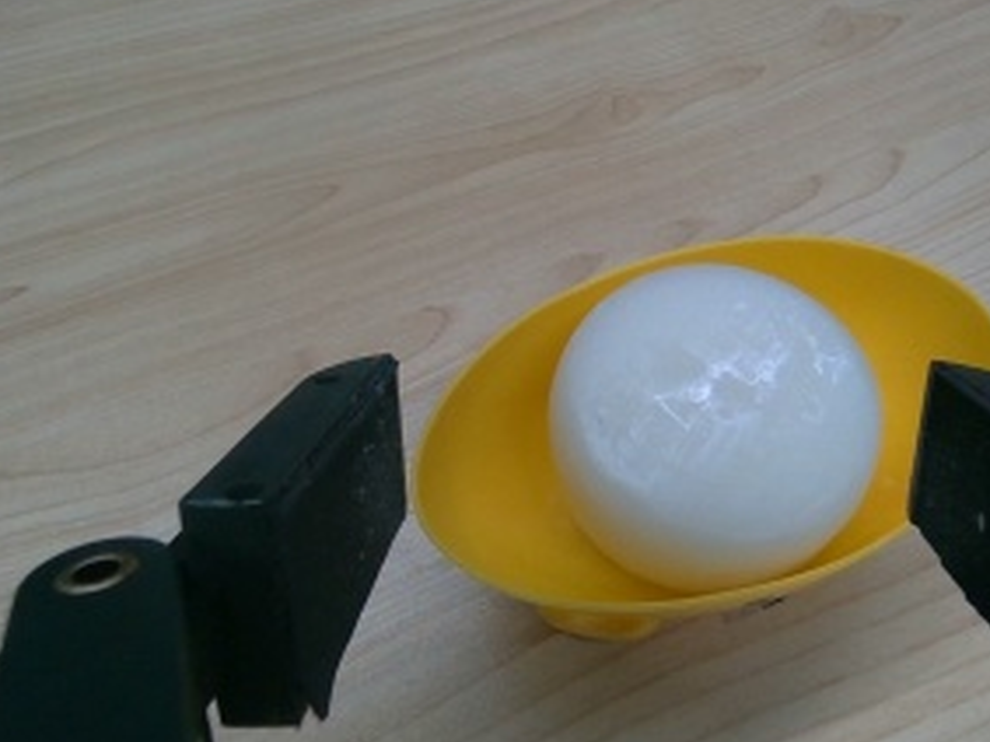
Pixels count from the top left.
### Which side edge of the image, right or left, would the white ball reach first if pushed sideways along the shortest route out?
right

### Taking x to grow rightward, would the offset dx = x_centre - x_object for the white ball be negative or positive?
negative

